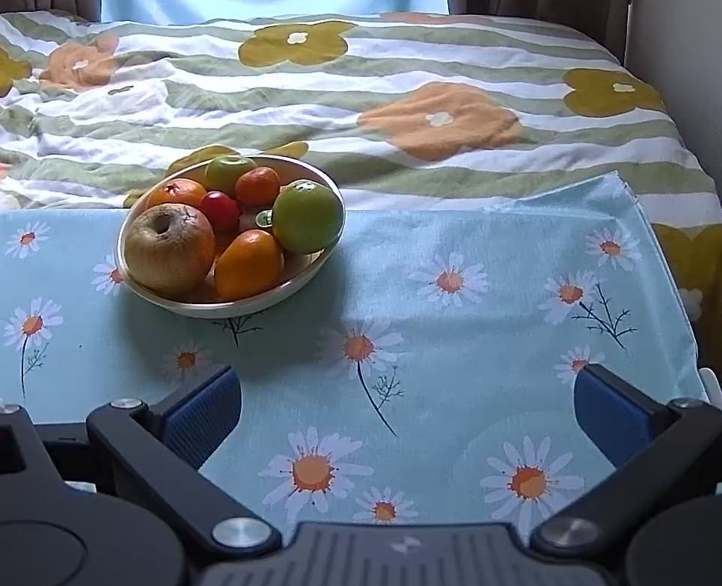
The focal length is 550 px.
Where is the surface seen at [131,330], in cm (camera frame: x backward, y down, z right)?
(-42.5, 3.3, -18.6)

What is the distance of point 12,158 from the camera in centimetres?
99.1

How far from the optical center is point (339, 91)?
105.0cm

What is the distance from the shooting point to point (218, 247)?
44.6 centimetres

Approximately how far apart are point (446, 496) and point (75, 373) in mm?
290

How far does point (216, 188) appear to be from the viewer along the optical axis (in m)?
0.483

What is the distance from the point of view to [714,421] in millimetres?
79

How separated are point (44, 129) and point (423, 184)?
0.836m

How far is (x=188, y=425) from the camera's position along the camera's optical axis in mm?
109

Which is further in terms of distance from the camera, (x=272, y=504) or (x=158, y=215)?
(x=158, y=215)

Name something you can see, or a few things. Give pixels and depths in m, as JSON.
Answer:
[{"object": "large brownish apple", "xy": [170, 246], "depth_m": 0.395}, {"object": "blue daisy cloth", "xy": [454, 318], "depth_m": 0.421}, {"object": "cream bowl", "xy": [197, 308], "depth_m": 0.393}, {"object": "small red fruit", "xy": [221, 208], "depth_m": 0.444}, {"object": "green apple", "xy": [307, 214], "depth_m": 0.407}]

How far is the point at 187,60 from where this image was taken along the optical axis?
3.800 ft

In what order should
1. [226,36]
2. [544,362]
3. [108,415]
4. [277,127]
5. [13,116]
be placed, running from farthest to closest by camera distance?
[226,36] > [13,116] > [277,127] > [544,362] > [108,415]

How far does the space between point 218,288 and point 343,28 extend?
3.367 feet

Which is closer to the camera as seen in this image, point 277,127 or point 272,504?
point 272,504

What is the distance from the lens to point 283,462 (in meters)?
0.345

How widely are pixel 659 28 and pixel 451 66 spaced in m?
0.592

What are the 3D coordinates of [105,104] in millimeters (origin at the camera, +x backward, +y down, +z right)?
(-1086, -399, -571)
